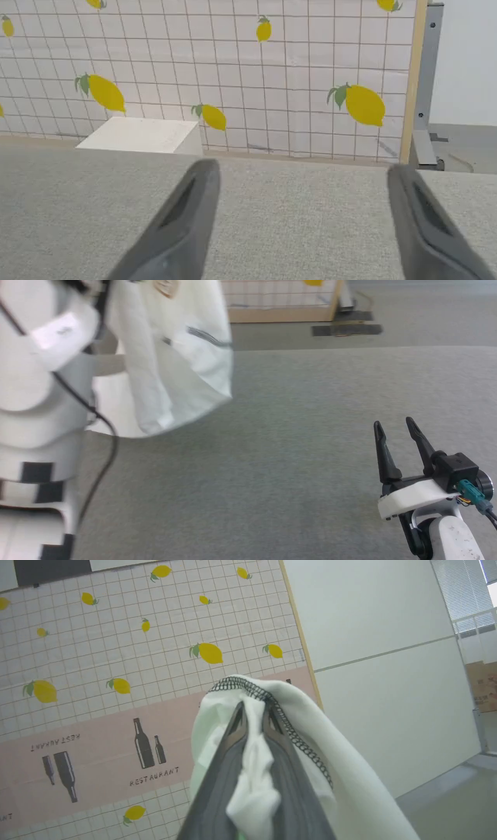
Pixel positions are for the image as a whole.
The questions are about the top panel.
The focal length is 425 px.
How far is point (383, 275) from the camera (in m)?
0.269
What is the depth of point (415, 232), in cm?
8.6
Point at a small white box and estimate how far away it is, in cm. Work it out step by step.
Position in the image: (140, 135)
Edges: (94, 132), (200, 138)
Size in the image = √((200 - 94)² + (138 - 132)²) = 106 px
Real size ≈ 24.3 cm
Distance from the camera = focal length · real size / size in the image = 425 · 24.3 / 106 = 97.4 cm
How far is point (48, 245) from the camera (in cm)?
30.6
